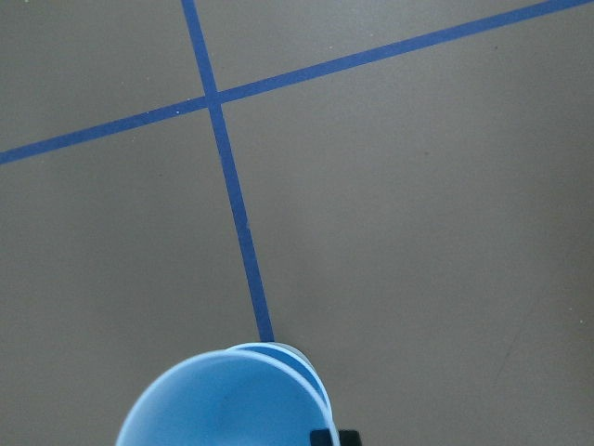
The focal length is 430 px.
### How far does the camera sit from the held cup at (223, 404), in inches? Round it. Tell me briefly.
The estimated depth of the held cup at (223, 404) from the camera is 9 inches.

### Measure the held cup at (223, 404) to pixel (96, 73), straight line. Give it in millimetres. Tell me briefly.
A straight line from the held cup at (223, 404) to pixel (96, 73) would be 274 millimetres long.

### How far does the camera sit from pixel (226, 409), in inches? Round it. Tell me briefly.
From the viewpoint of this photo, pixel (226, 409) is 9 inches away.

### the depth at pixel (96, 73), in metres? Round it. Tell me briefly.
Seen from the camera, pixel (96, 73) lies at a depth of 0.34 metres.

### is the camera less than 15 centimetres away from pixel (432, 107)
no

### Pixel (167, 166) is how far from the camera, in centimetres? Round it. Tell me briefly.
From the viewpoint of this photo, pixel (167, 166) is 33 centimetres away.

